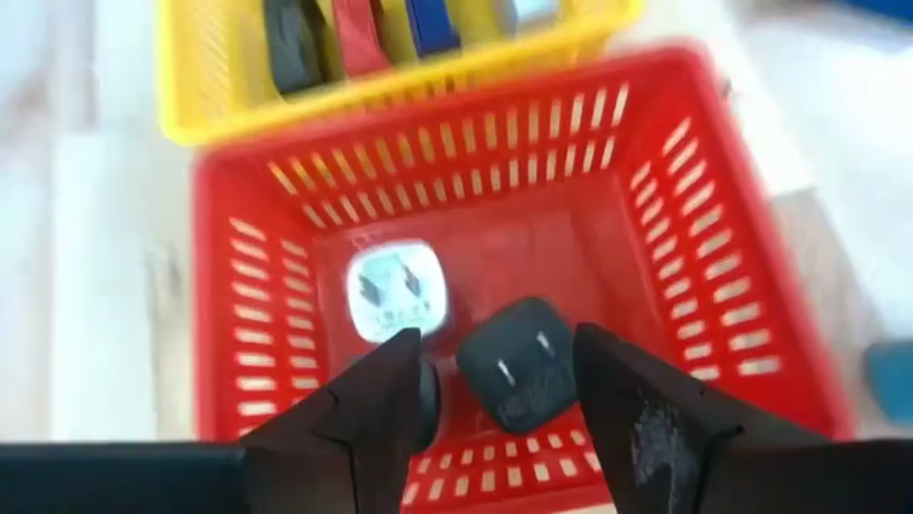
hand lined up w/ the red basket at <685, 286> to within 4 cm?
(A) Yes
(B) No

(B)

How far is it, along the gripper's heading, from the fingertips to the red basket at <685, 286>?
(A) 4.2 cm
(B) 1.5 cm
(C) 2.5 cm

(A)

